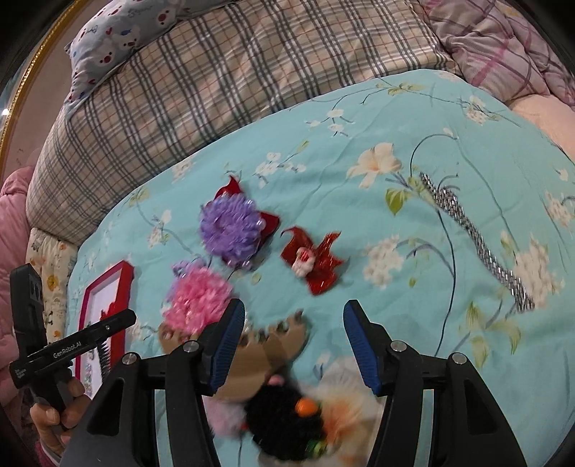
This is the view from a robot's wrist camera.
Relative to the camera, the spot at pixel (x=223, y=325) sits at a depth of 9.2 cm.
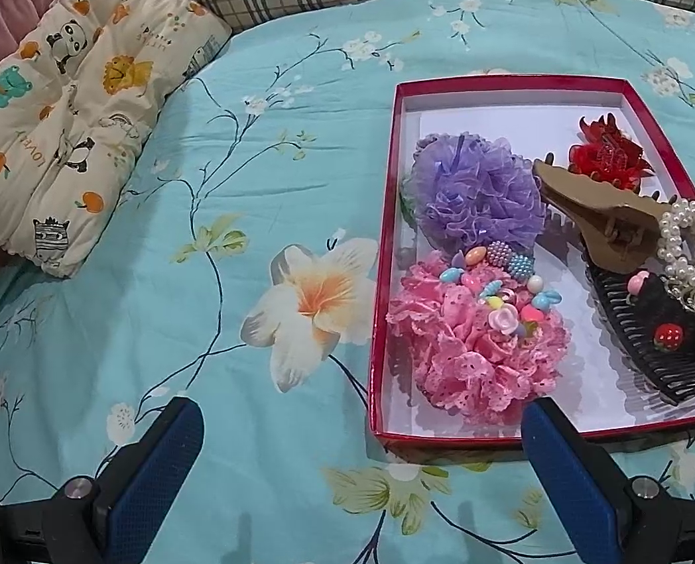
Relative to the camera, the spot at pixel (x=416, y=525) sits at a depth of 16.1 cm.
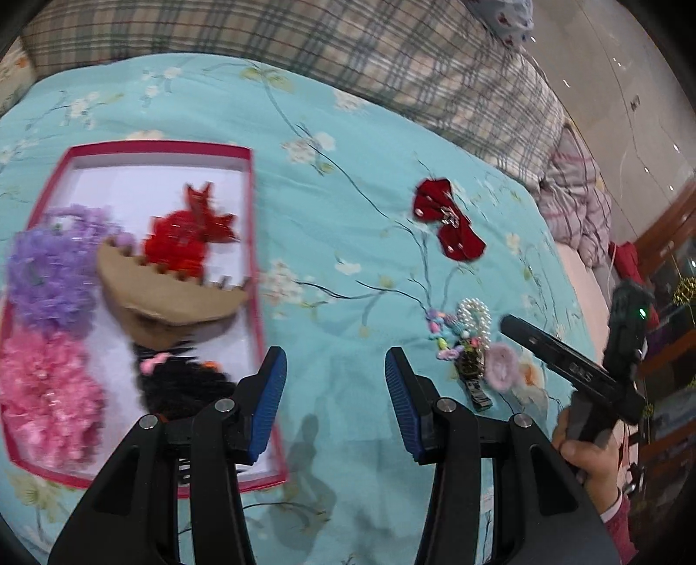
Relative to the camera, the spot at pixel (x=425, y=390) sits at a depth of 8.6 cm.
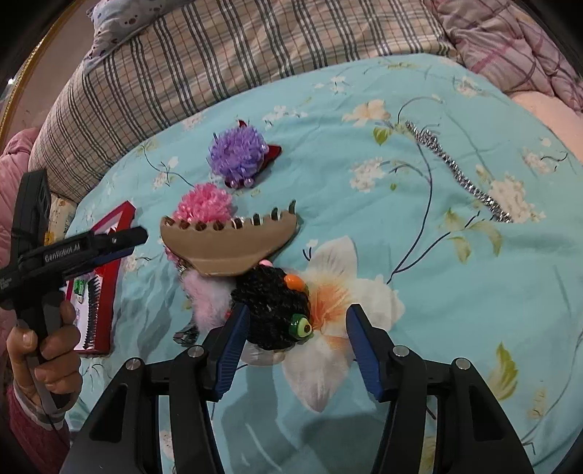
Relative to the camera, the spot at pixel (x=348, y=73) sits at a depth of 30.4 cm.
